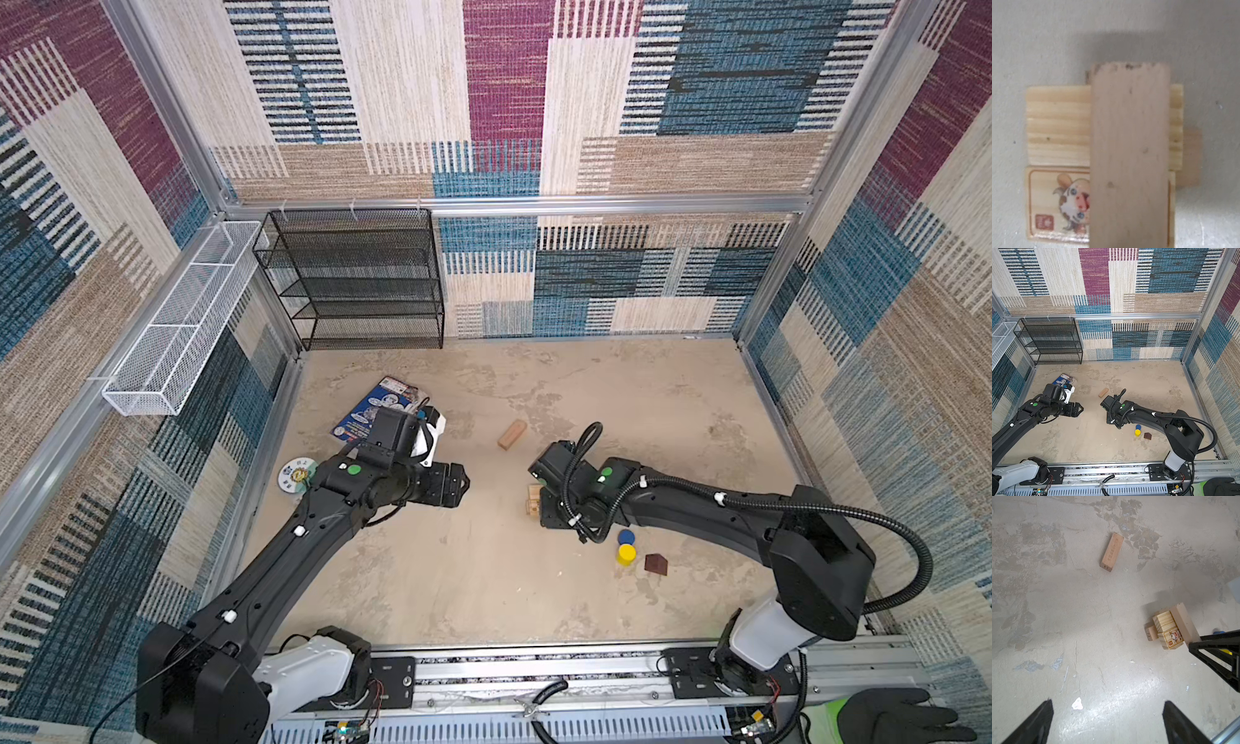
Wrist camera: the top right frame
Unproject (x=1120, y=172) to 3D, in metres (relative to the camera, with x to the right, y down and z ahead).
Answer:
(0.001, 0.014, 0.084)

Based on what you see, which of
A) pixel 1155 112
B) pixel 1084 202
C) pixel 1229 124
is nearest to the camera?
pixel 1155 112

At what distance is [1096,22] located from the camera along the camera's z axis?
0.476 feet

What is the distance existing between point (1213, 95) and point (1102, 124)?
73 mm

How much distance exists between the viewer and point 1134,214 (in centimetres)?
8.3

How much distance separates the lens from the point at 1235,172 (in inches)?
5.33

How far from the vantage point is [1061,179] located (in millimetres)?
108

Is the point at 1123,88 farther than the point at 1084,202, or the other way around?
the point at 1084,202

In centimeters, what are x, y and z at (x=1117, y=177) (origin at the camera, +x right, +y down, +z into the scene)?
(0.1, 1.6, 8.4)

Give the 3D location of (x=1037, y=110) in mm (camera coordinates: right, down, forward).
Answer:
(-30, -5, 109)

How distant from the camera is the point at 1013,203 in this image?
0.537 ft

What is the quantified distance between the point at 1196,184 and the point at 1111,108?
6.5 cm

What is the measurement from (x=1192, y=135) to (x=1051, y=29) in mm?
89

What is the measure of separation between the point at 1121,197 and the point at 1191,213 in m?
0.07

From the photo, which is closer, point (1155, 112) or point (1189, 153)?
point (1155, 112)

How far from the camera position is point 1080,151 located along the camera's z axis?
105mm

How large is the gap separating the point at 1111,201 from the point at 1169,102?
0.03m

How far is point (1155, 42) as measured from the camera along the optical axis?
13.9cm

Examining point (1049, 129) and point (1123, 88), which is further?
point (1049, 129)

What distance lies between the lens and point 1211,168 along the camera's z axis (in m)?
0.14

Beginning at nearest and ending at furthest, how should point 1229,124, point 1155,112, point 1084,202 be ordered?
1. point 1155,112
2. point 1084,202
3. point 1229,124

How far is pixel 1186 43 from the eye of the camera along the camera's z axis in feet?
0.45

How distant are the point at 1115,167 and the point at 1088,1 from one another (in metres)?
0.09
